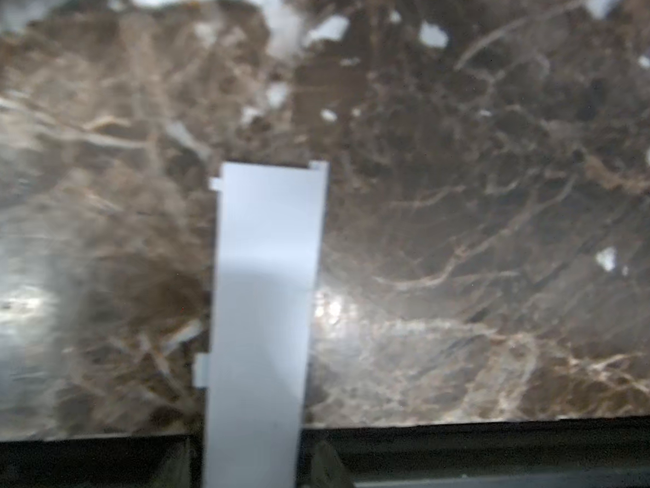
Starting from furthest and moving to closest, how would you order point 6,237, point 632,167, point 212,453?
point 632,167, point 212,453, point 6,237

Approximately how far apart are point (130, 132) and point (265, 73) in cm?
3.2

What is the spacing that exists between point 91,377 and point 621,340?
14.4cm

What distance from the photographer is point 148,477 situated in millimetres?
88

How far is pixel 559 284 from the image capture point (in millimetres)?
114

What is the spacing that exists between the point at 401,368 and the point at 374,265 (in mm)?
28

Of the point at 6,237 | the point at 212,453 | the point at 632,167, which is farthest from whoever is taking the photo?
the point at 632,167

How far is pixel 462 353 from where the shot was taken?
0.109 meters

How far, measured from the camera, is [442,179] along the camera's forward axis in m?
0.098

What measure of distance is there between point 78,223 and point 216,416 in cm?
5.5

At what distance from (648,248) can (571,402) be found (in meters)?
0.044

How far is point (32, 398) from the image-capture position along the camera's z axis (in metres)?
0.077

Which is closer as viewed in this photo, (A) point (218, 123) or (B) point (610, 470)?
(A) point (218, 123)

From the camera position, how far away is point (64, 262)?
74mm

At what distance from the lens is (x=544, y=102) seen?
0.102m

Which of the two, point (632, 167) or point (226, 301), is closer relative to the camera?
point (226, 301)

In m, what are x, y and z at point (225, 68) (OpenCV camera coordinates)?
(-0.022, -0.036, 0.078)

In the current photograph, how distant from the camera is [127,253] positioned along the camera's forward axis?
0.078 metres

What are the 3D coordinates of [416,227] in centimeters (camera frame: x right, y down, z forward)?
(2.1, -0.4, 9.8)

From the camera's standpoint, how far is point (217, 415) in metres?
0.089

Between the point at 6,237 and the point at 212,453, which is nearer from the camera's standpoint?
the point at 6,237

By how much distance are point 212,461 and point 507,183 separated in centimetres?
9.9

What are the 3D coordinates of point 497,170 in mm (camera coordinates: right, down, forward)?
(41, -17, 102)
